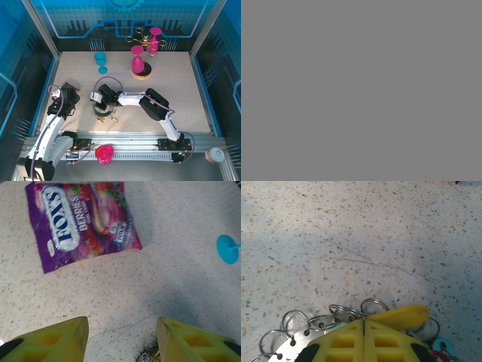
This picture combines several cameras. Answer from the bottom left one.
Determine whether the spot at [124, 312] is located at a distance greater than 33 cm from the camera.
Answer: no
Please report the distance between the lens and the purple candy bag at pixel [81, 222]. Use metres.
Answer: around 0.211 m
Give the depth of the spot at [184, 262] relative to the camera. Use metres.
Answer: around 0.304 m
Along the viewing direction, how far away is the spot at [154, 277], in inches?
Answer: around 10.8 in
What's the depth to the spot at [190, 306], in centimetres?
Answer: around 28.8 cm
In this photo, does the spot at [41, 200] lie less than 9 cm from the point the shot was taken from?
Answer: no
